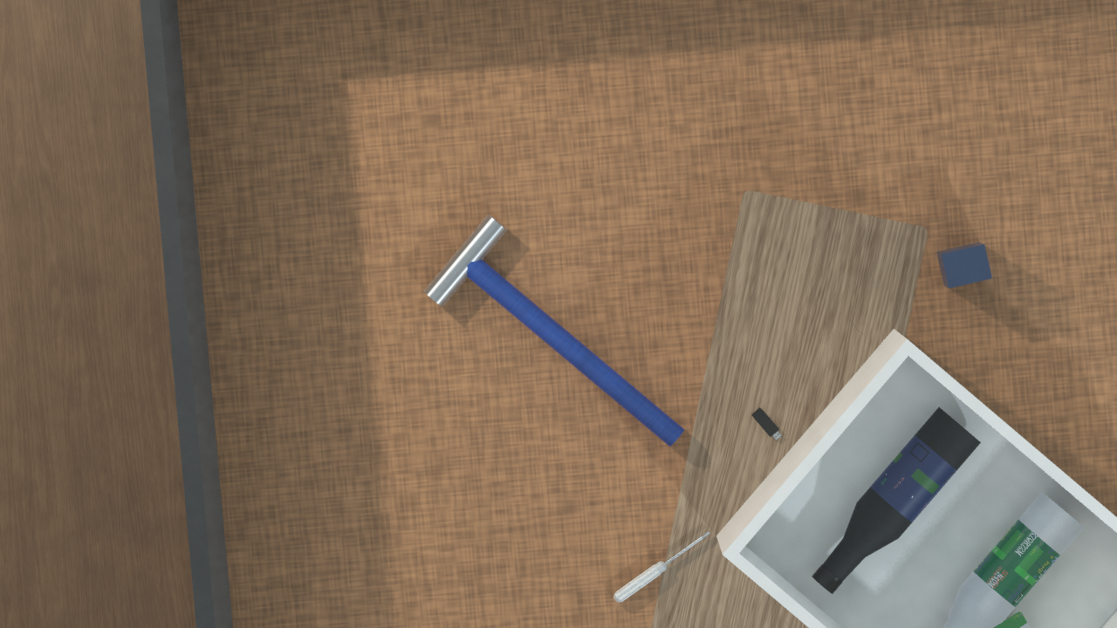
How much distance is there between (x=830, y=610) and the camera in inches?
169.79

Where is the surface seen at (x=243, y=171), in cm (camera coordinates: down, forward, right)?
(-15.6, 428.8, -34.5)

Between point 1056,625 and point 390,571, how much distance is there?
0.736m

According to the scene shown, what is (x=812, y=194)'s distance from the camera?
14.069 feet

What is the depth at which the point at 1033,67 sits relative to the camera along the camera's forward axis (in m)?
4.279

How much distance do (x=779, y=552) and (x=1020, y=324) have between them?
0.365 metres

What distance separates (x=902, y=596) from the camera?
4.311 m

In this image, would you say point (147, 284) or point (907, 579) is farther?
point (147, 284)

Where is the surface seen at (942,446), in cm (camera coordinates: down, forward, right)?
(14.3, 424.1, 41.6)

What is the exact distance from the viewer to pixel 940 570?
431.0 centimetres

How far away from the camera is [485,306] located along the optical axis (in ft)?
14.097

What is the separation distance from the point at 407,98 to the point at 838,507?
0.651m

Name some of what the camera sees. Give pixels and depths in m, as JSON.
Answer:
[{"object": "plug", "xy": [766, 423], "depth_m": 4.298}, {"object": "hammer", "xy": [544, 325], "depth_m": 4.272}]

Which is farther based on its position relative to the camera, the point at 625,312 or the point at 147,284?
the point at 147,284

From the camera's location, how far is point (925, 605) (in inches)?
169.76

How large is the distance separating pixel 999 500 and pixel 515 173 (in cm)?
64.2

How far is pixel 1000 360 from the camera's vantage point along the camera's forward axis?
14.103ft
